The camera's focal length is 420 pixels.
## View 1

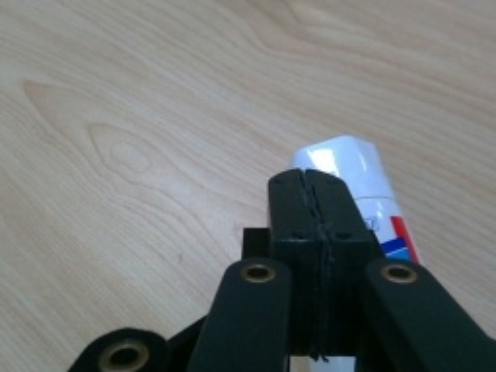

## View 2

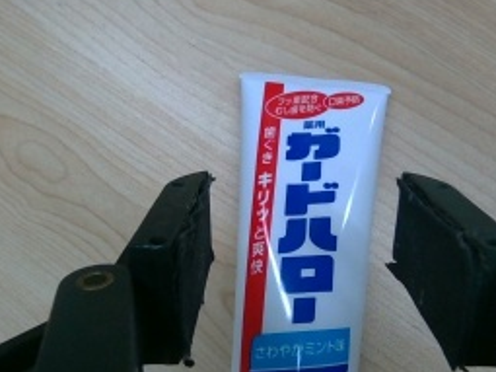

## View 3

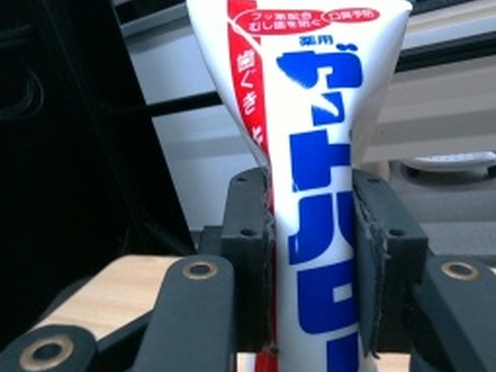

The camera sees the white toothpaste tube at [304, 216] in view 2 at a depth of 148 mm.
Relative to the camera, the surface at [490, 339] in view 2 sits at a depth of 72 mm.
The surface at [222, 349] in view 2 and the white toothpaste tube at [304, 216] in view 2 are 62 mm apart.
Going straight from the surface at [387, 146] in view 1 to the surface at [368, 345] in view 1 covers 135 mm.
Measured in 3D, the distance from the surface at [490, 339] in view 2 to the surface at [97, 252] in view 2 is 144 mm.
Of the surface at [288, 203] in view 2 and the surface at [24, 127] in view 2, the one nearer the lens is the surface at [288, 203] in view 2.
